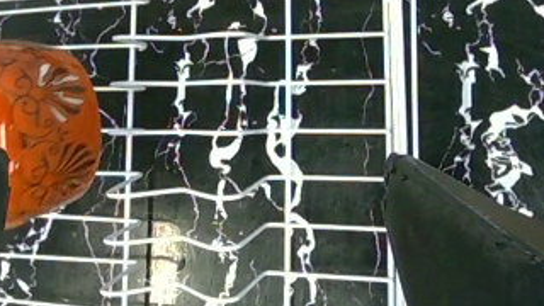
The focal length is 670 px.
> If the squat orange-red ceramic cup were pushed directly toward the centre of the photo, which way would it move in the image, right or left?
right
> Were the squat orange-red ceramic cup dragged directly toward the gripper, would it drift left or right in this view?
right
